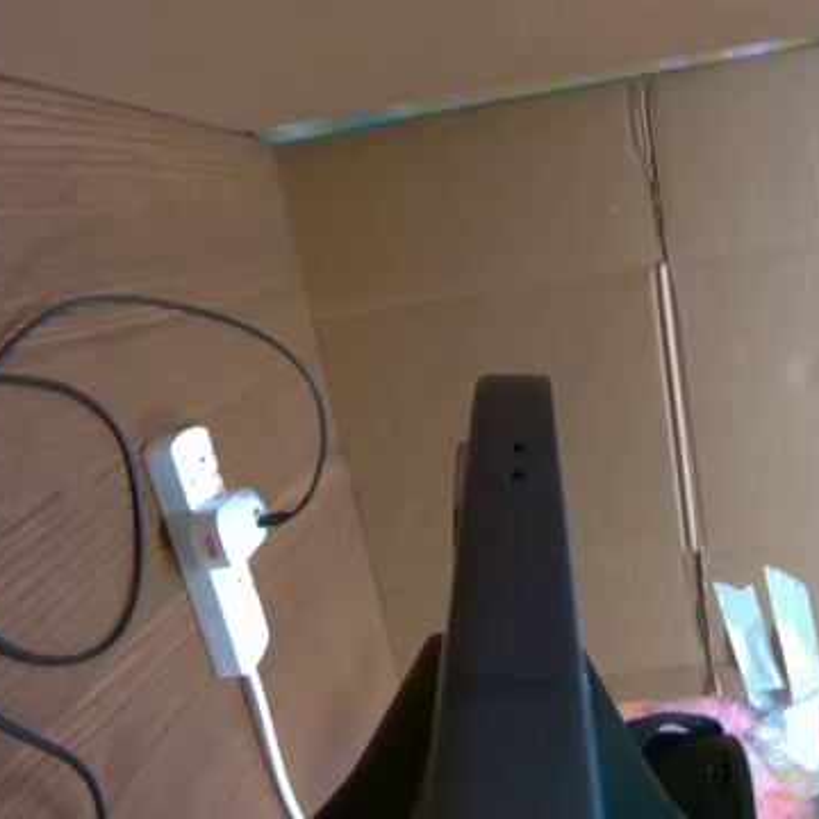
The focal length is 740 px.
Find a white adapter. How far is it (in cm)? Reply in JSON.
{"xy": [219, 533], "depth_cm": 55.0}
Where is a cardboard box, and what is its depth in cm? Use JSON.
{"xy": [674, 237], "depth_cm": 86.8}
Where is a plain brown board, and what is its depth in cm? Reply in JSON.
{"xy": [233, 64], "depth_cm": 53.6}
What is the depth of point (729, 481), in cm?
94.4
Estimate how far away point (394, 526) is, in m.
0.999
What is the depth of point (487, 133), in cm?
85.2
